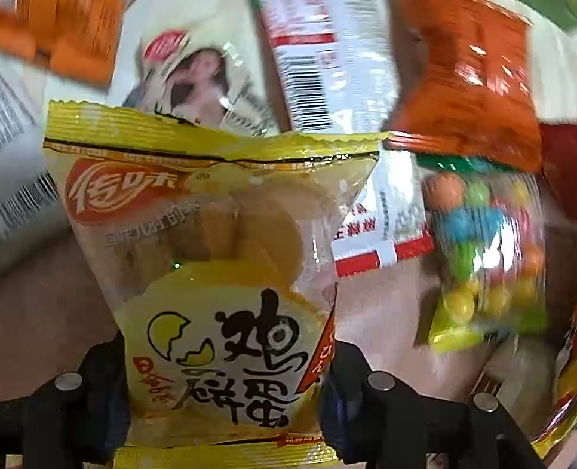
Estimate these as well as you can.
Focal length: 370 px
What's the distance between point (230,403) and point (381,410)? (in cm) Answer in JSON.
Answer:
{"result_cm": 3.7}
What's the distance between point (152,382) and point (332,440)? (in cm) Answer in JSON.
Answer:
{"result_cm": 4.6}
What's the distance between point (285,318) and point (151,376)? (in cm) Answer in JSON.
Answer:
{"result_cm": 3.3}
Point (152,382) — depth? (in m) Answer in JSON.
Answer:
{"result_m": 0.075}
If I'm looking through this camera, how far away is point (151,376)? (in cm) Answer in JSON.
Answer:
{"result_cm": 7.5}
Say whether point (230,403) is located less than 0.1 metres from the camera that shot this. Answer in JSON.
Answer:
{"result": true}
